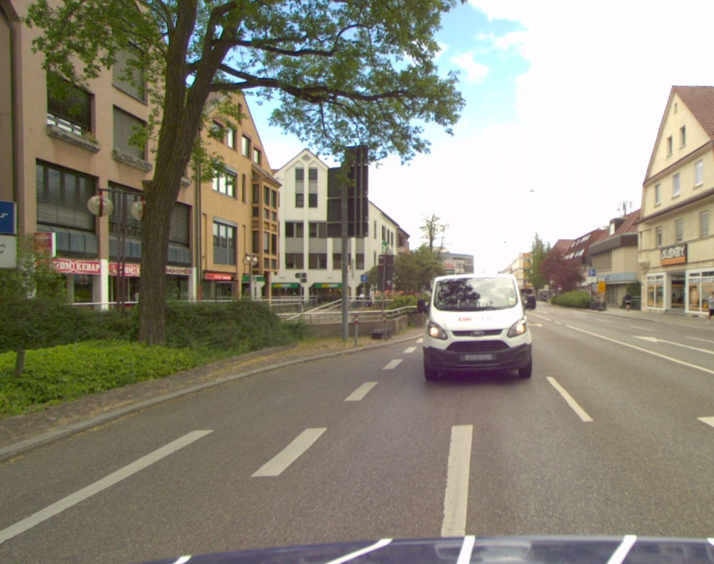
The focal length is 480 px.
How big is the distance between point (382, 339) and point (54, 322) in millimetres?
8502

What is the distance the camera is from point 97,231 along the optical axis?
74.7 feet

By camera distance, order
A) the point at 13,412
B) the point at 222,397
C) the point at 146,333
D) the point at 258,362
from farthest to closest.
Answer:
the point at 258,362
the point at 146,333
the point at 222,397
the point at 13,412

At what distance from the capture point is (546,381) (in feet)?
26.9

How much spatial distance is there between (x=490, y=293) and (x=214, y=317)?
26.8 feet

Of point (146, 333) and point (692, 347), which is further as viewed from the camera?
point (692, 347)

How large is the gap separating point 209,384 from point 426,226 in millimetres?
63994

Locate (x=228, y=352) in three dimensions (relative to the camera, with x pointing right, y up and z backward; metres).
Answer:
(-3.01, -1.82, -13.12)

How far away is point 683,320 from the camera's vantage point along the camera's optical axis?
916 inches

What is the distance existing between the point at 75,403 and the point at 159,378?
151 centimetres

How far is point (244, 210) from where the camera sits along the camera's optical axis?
3480 centimetres

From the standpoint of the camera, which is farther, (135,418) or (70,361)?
(70,361)

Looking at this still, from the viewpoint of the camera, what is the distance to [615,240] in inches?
1949

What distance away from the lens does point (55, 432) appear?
21.9 ft

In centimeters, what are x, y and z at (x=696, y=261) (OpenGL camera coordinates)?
(2063, 131, -2499)

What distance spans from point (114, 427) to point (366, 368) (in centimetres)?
532

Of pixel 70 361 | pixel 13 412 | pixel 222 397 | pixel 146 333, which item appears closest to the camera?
pixel 13 412

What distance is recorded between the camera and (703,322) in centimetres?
2180

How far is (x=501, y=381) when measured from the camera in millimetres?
8637

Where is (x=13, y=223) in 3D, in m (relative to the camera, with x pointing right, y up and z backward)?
(-7.12, 1.24, -12.56)

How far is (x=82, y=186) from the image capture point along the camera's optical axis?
22.8 metres

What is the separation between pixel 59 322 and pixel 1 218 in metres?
2.47

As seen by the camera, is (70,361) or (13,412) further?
(70,361)
